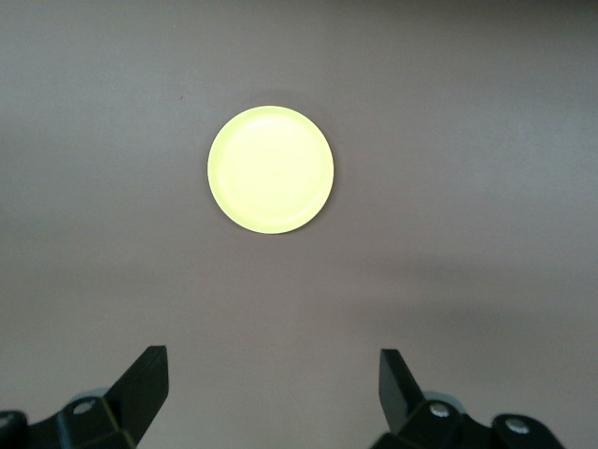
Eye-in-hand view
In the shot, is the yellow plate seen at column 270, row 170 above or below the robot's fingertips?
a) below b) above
b
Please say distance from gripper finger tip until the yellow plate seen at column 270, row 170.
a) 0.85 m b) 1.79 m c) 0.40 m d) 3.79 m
c
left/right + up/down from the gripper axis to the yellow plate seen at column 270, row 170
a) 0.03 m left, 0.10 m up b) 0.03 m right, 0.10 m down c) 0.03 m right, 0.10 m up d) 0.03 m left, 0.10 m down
a
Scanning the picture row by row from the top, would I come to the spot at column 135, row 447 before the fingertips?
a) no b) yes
a
